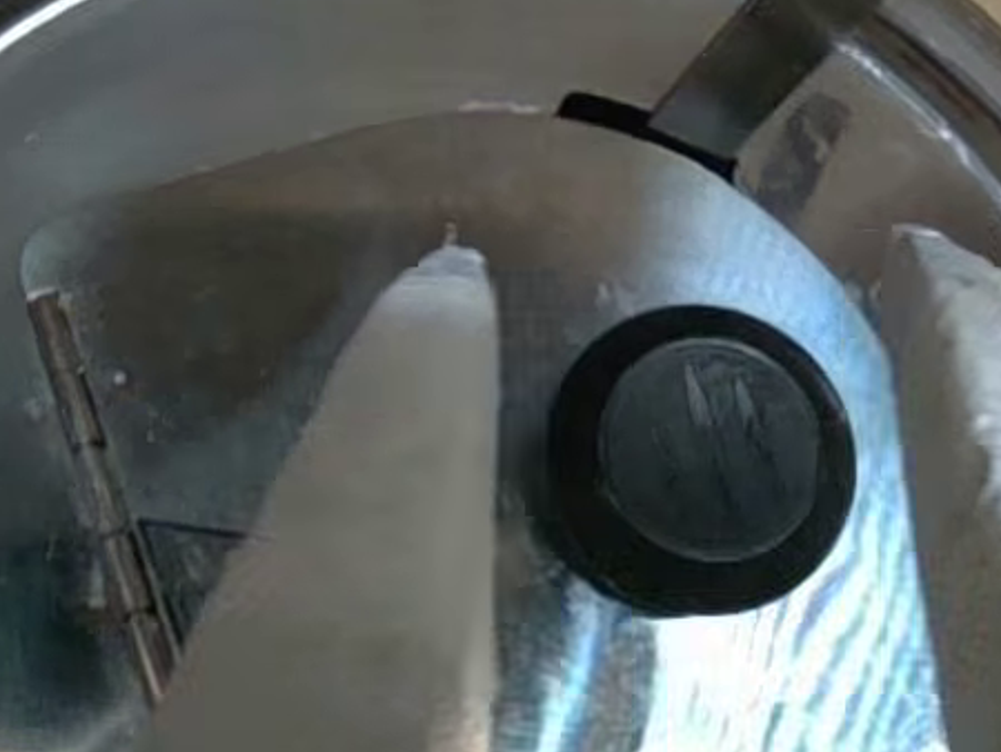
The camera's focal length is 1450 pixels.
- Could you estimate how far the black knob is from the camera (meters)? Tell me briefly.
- The black knob appears at a camera distance of 0.198 m.
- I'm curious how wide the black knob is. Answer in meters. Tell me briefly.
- The black knob has a width of 0.043 m.
